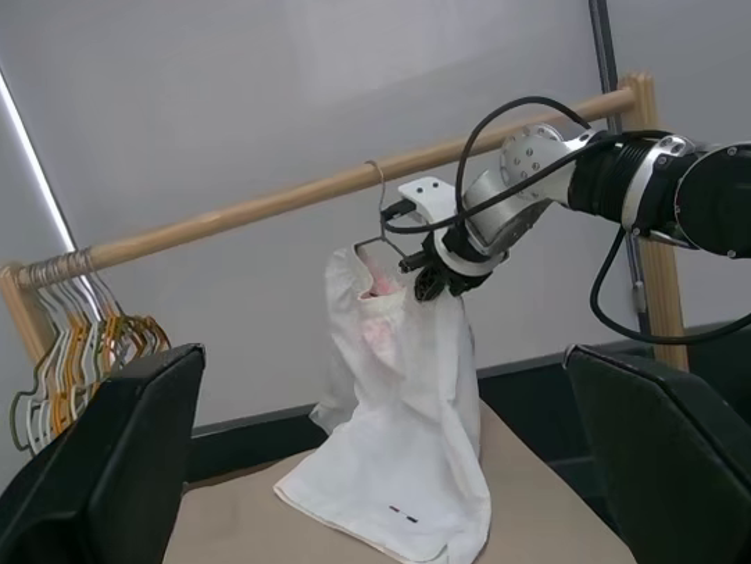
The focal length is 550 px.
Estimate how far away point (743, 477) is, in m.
0.062
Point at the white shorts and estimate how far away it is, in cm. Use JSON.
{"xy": [401, 417], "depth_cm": 64.7}
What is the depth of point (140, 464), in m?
0.071
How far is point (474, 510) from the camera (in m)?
0.483
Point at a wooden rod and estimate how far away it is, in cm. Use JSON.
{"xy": [236, 217], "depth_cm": 64.7}
